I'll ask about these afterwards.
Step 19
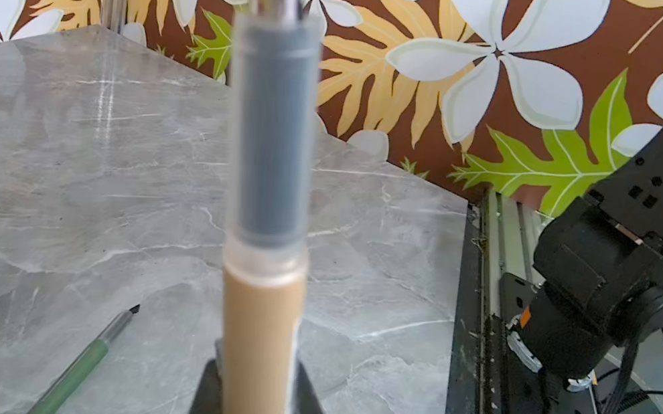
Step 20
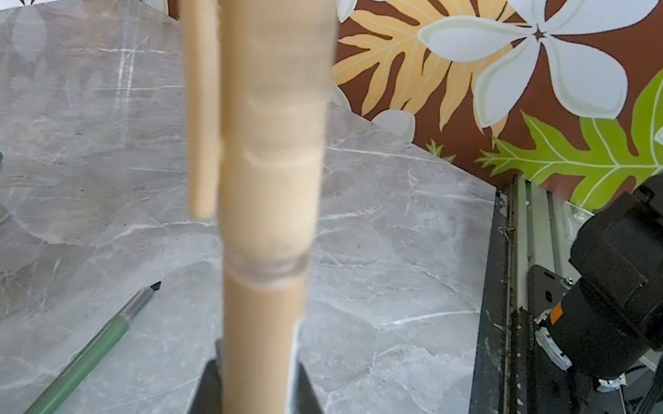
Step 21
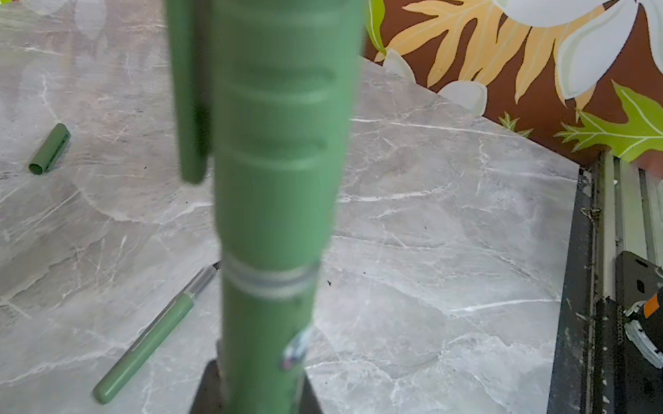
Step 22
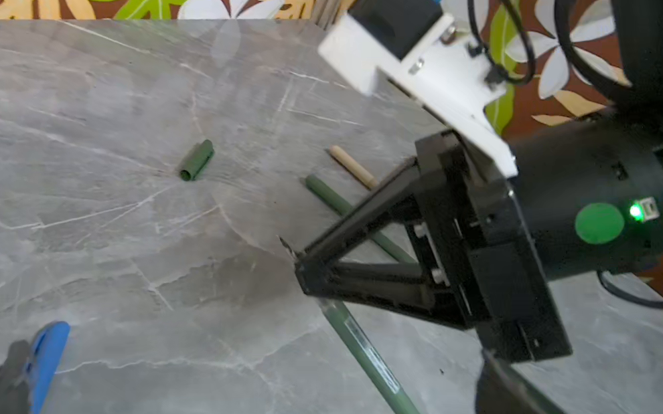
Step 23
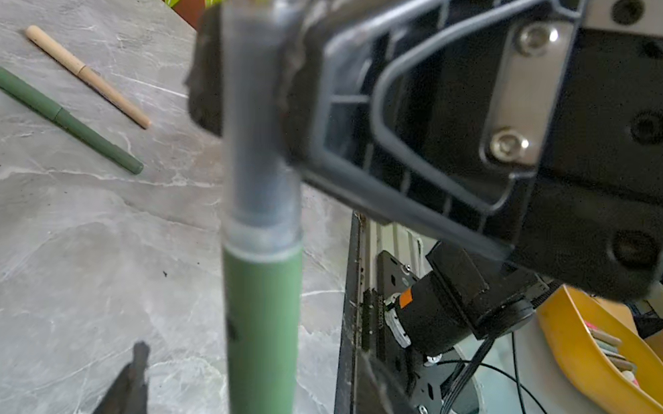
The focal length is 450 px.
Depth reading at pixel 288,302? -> 2.6 inches
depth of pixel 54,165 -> 12.1 inches
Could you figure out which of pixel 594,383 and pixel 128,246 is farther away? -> pixel 594,383
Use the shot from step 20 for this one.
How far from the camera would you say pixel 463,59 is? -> 26.0 inches
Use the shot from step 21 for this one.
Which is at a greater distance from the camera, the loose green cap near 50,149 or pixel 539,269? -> pixel 539,269
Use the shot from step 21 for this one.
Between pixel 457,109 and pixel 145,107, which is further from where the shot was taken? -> pixel 457,109
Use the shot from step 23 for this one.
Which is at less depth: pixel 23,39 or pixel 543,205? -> pixel 543,205
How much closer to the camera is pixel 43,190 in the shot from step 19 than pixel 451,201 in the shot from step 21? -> 3.9 inches
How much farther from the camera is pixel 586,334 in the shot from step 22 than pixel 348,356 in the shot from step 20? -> 6.0 inches
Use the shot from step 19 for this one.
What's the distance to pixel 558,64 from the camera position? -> 24.9 inches
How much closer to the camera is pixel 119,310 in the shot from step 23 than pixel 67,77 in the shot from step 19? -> 11.4 inches
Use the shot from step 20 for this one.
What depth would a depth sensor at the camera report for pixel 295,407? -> 3.2 inches
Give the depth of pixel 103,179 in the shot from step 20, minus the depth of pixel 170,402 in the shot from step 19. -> 3.4 inches
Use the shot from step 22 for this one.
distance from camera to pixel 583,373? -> 18.9 inches
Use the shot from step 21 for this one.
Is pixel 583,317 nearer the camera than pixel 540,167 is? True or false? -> true
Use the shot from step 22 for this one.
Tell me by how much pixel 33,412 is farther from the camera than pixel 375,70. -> 1.7 inches
